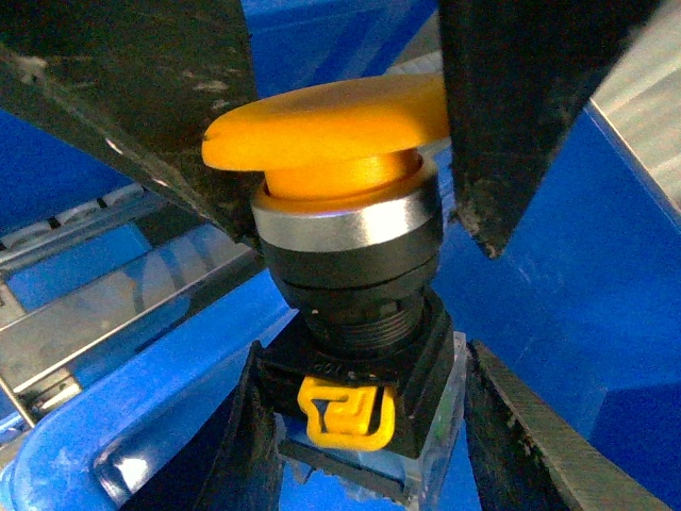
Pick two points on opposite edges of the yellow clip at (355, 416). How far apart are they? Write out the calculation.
True size ≈ 1.6 cm
Opposite edges: (302, 410), (395, 422)
Size in pixels = √((395 - 302)² + (422 - 410)²) = 94 px
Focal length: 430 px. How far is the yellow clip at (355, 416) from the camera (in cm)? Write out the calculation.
Depth = focal length · true size / size in pixels = 430 · 1.6 / 94 = 7.3 cm
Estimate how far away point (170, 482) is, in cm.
6.1
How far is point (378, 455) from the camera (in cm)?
8.1
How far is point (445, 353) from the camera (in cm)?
8.5
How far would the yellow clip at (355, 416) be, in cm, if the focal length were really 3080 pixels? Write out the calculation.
Depth = focal length · true size / size in pixels = 3080 · 1.6 / 94 = 52.4 cm
